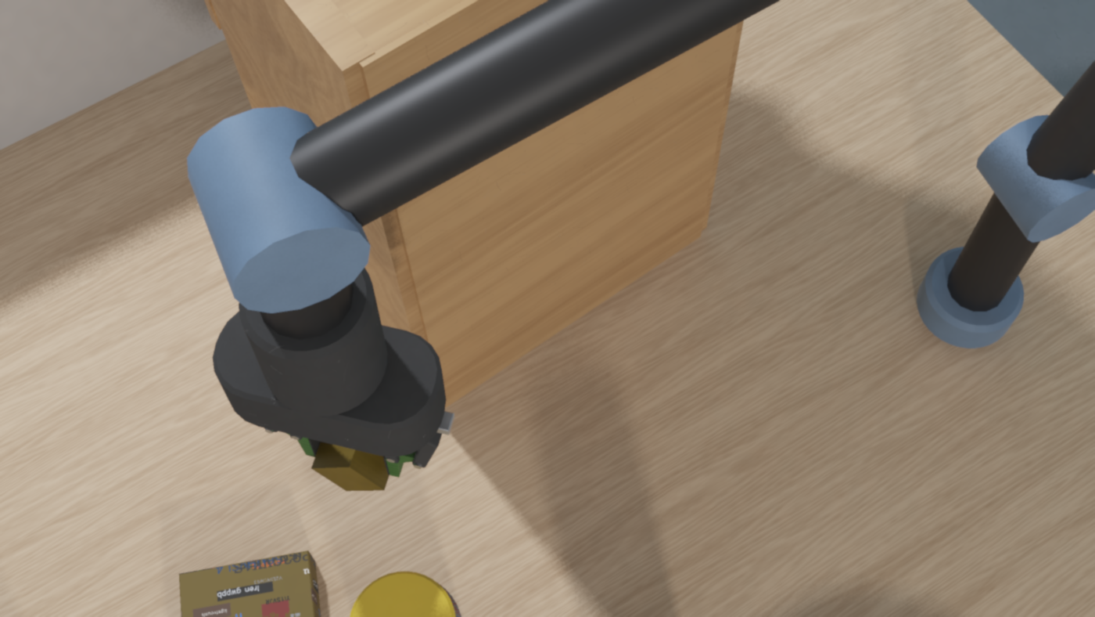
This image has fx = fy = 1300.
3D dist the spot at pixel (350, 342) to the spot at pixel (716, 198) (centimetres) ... 53.3
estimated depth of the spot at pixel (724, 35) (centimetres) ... 79.1
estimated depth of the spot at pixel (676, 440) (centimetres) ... 94.8
